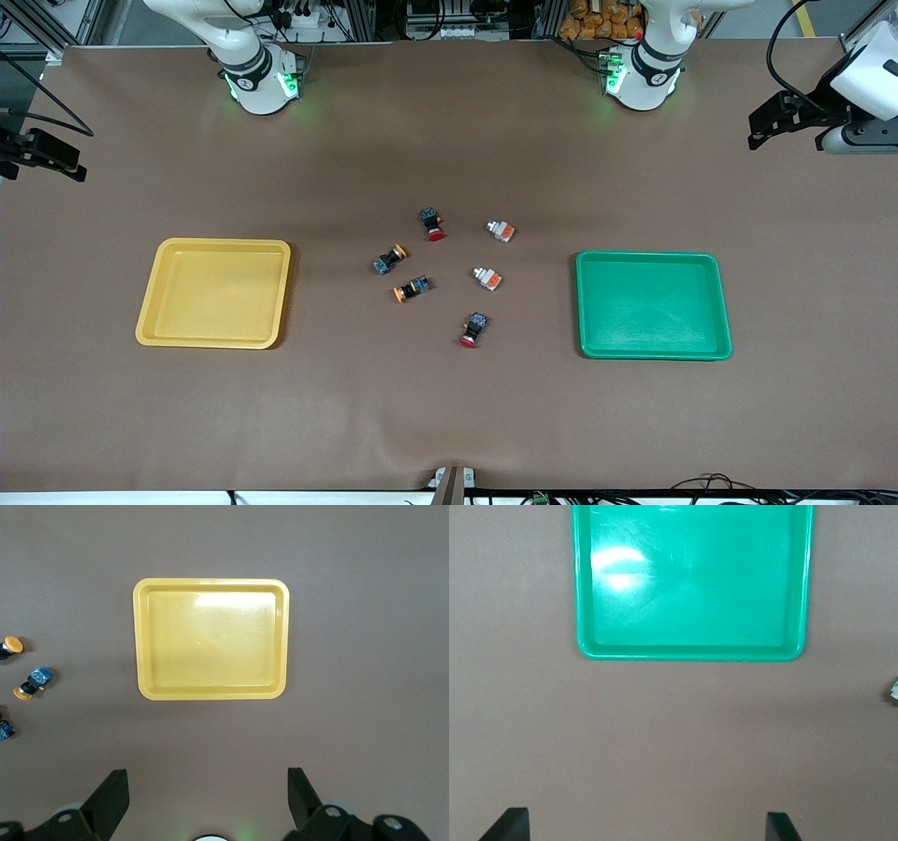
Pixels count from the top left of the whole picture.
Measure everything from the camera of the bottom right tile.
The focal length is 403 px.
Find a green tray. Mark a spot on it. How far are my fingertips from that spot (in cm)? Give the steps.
Where the fingertips would meet: at (648, 835), depth ≈ 16.4 cm
Green tray: at (691, 650), depth ≈ 61.3 cm
Ahead = object depth - fingertip depth = 61.3 - 16.4 = 44.9 cm
Right of the fingertips ≈ 3.9 cm
Down from the fingertips ≈ -11.2 cm
Straight-line distance = √(ahead² + right² + down²) = √(44.9² + 3.9² + (-11.2)²) = 46.4 cm
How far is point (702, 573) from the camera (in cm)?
59.9
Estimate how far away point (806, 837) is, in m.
0.685
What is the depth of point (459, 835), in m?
0.709
